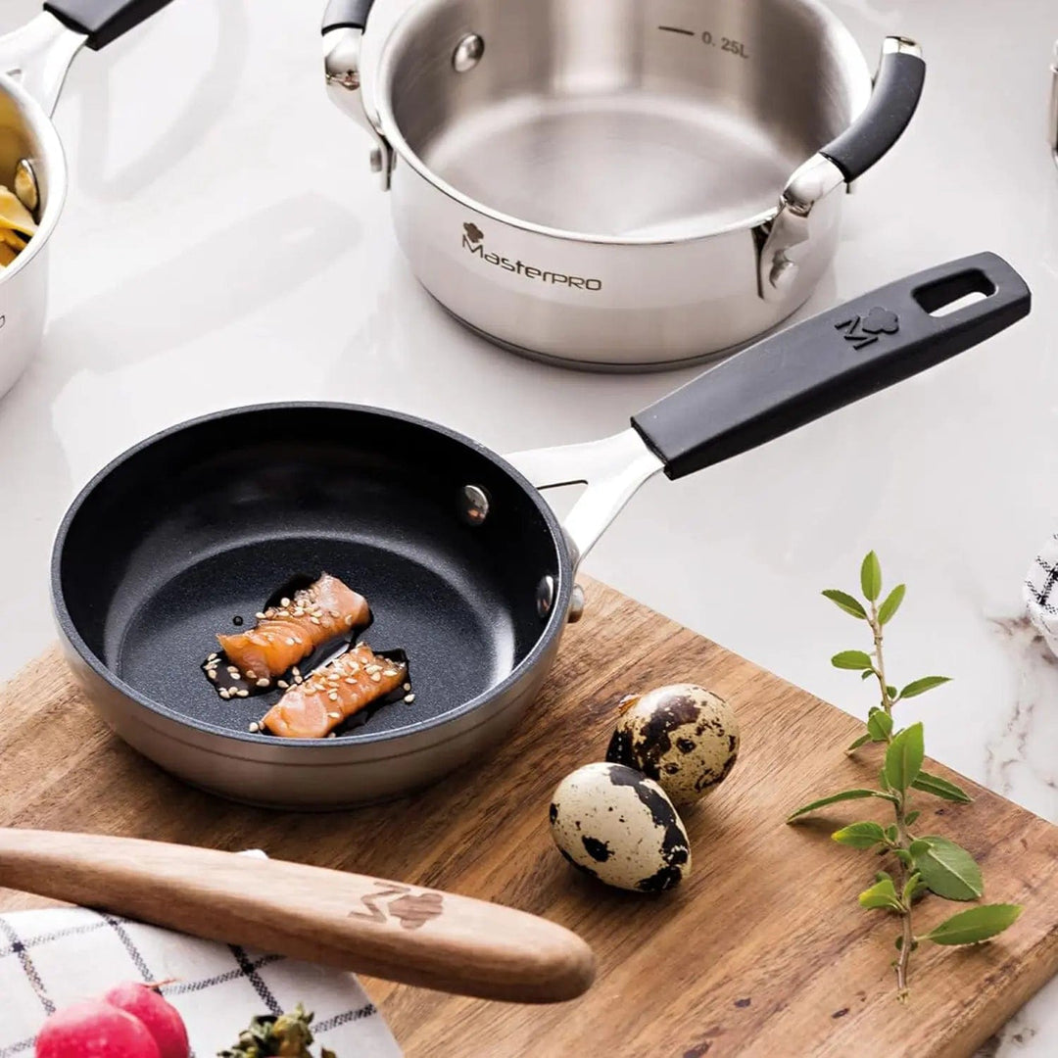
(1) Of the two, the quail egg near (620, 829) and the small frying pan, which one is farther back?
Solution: It's the small frying pan.
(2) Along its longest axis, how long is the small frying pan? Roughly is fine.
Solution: It comes to about 24 cm.
